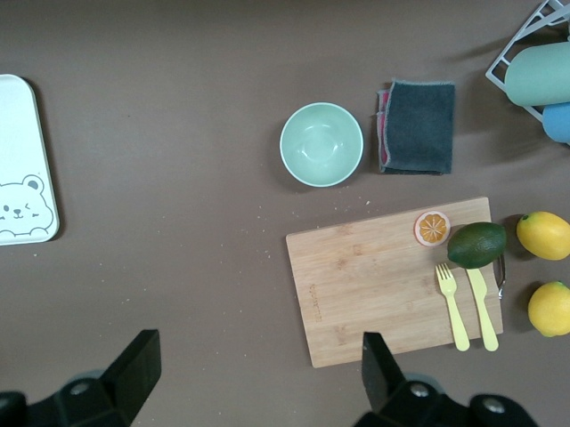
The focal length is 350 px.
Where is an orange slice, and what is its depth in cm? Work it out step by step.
Position in the image: (432, 227)
Opposite edges: (414, 228), (450, 228)
Apparent size = 450 − 414 = 36 px
Physical size ≈ 5.7 cm
Depth = focal length × physical size ÷ apparent size = 350 × 5.7 ÷ 36 = 55.4 cm
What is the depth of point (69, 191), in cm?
56.4
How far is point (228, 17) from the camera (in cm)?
52.3
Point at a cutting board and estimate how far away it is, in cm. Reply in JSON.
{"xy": [365, 275], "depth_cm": 56.2}
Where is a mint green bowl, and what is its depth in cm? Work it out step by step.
Position in the image: (321, 146)
Opposite edges: (321, 102), (321, 186)
Apparent size = 186 − 102 = 84 px
Physical size ≈ 12.0 cm
Depth = focal length × physical size ÷ apparent size = 350 × 12.0 ÷ 84 = 50.0 cm
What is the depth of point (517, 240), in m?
0.563
